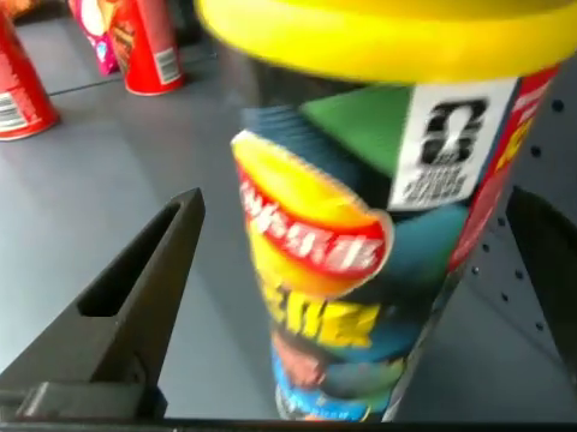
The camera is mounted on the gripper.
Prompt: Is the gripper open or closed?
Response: Open

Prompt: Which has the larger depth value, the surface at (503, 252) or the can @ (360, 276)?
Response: surface at (503, 252)

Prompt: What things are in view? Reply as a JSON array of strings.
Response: ["multicoloured canister with a yellow lid", "red cans", "pink snack packet", "black gripper fingers", "grey surface", "dark panel with holes"]

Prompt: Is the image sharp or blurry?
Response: Somewhat blurry

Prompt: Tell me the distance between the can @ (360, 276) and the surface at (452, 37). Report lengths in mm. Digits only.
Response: 54

